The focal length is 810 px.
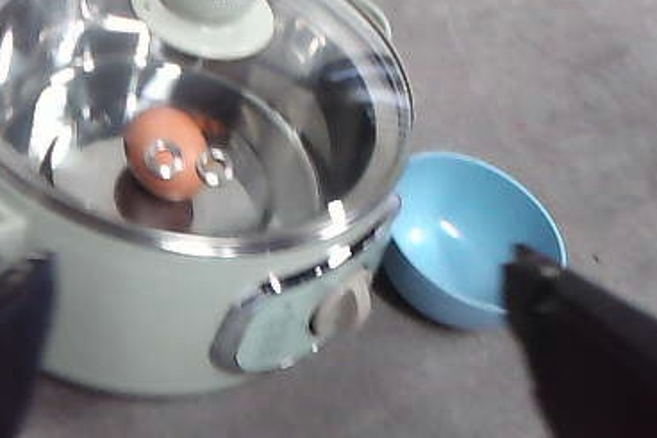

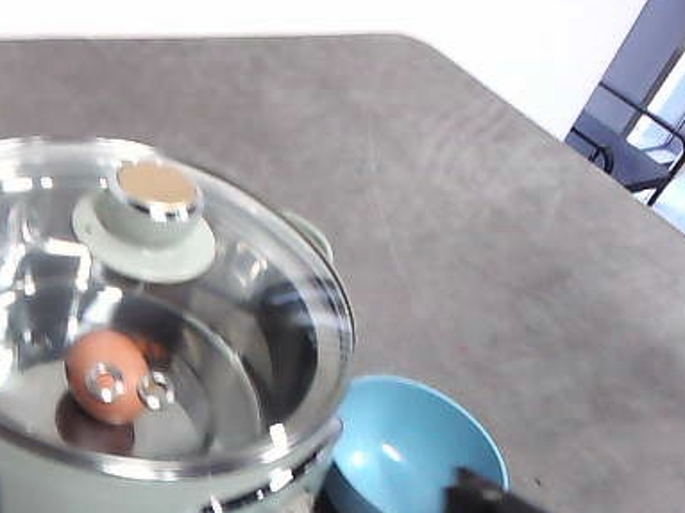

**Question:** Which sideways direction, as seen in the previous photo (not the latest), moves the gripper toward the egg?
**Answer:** left

